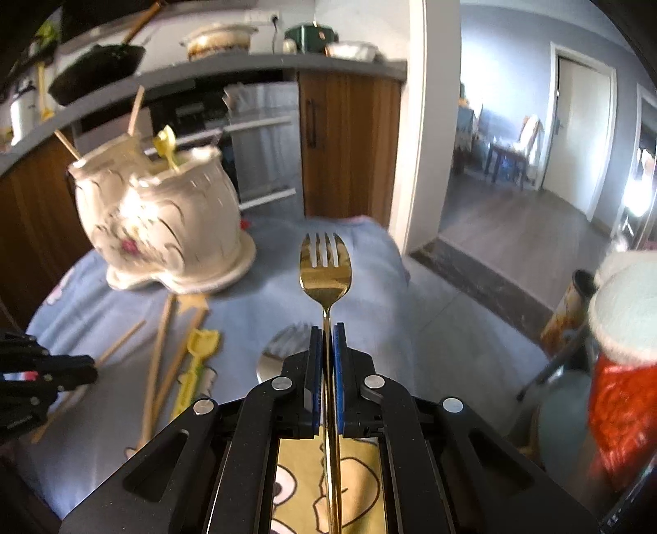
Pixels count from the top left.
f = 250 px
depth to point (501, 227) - 139.5 centimeters
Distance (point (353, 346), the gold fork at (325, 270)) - 7.1 centimeters
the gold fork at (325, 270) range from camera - 13.1 centimeters
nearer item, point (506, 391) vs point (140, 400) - point (140, 400)
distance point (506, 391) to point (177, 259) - 87.6 centimeters
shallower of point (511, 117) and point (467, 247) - point (467, 247)
